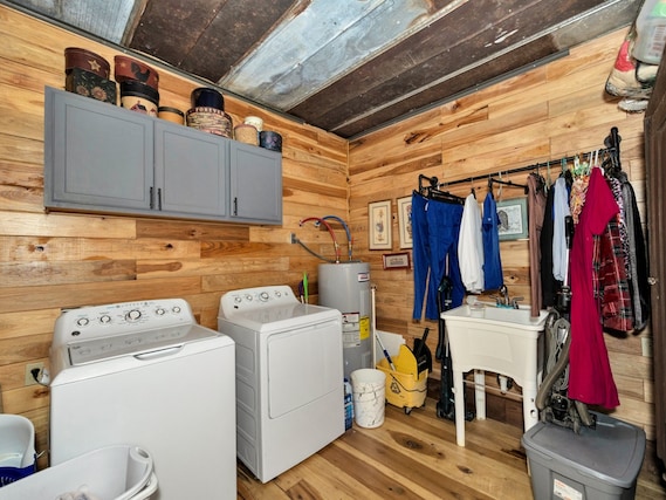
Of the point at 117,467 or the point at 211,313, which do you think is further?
the point at 211,313

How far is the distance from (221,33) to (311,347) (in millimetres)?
1894

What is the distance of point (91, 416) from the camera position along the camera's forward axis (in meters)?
1.17

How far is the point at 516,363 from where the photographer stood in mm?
1658

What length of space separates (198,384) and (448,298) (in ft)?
5.61

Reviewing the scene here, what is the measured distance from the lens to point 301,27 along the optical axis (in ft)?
5.54

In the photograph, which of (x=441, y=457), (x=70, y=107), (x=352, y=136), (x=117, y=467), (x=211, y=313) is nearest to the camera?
(x=117, y=467)

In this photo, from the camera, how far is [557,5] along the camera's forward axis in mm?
1517

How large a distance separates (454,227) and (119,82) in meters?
2.31

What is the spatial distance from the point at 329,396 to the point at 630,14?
277cm

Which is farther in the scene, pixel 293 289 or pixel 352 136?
pixel 352 136

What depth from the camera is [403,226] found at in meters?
2.73

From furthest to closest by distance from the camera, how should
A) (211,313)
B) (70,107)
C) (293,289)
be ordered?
1. (293,289)
2. (211,313)
3. (70,107)

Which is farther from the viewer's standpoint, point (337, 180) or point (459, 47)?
point (337, 180)

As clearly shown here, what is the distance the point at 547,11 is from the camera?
61.3 inches

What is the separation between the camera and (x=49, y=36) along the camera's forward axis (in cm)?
167

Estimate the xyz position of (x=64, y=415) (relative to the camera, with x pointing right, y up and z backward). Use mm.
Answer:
(-940, -580, -1119)

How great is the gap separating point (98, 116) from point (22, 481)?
1501 millimetres

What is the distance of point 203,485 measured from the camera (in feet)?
4.71

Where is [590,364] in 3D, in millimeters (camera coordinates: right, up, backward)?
(1225, -544, -1392)

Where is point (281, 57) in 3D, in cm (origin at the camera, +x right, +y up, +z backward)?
(-32, 122, -195)

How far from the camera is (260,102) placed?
2500mm

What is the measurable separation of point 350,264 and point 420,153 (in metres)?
1.15
